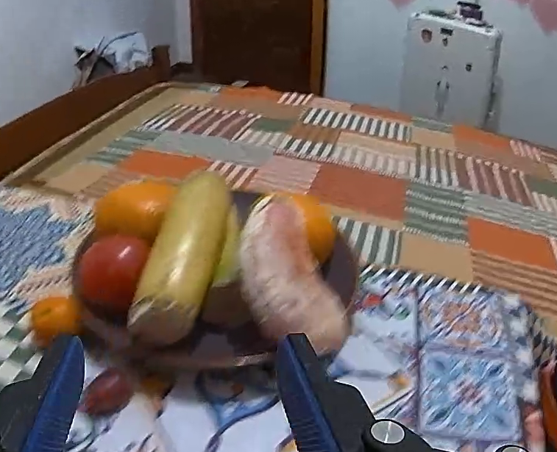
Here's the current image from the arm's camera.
- Ranking pixel [376, 361] and pixel [420, 121] by distance from the camera, which comes out farther?
- Pixel [420, 121].
- Find the depth of pixel [331, 212].
- 78.8 cm.
- Find the distance between pixel [167, 319] and the camera.
- 21.9 cm.
- From this vantage point, how far off is pixel [253, 358]?
- 23.0 cm.
- Can you tell how far pixel [446, 90] is from the camera?
- 163.3 cm.
- the depth at pixel [50, 310]?
- 23.9 cm.
- Quick check: how far is pixel [167, 319] from pixel [253, 358]?
- 4.9 cm.
- If you stretched a string from pixel [376, 361] straight to pixel [331, 212], how long would it be?
- 53.1 cm.
